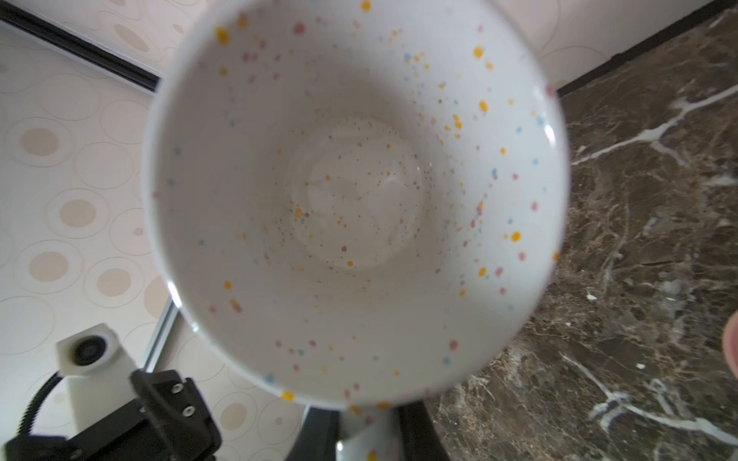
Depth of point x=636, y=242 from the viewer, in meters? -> Approximately 0.222 m.
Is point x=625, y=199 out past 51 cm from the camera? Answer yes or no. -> No.
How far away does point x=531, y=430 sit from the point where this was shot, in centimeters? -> Approximately 24.6 cm.
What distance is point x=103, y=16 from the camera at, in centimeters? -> Approximately 50.0 cm.
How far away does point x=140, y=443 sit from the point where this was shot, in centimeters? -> Approximately 19.3 cm.
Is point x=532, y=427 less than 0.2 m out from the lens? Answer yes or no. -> No.
